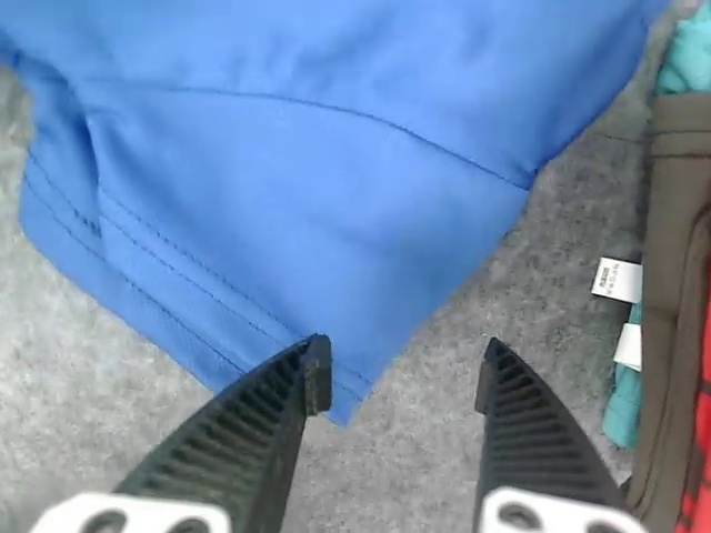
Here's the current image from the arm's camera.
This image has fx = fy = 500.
Prompt: What's the spatial distance between pixel (641, 280) and pixel (672, 29)? (in inches)
Response: 3 in

Prompt: Which is nearest the camera out of pixel (693, 406) and pixel (69, 356)?
Response: pixel (693, 406)

Prompt: Estimate depth: pixel (672, 29). (in inches)
Response: 7 in

Prompt: 3 in: is pixel (477, 166) farther than that from the camera? Write 1 for yes and 0 for no.
Response: 1

Prompt: What's the depth of pixel (211, 244) in this frame? (in inches)
Response: 6 in

Prompt: From where this photo was taken, how far away is pixel (641, 280)? (in inches)
Response: 7 in

